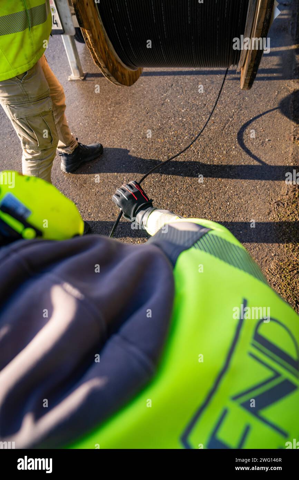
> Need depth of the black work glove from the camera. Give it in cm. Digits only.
198
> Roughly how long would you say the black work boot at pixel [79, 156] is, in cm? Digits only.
26
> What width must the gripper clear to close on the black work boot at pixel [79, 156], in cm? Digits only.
9
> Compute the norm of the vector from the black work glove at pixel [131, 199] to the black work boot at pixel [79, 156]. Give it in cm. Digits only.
52
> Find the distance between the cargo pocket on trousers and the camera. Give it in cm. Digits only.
179
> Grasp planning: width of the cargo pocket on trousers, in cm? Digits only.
17
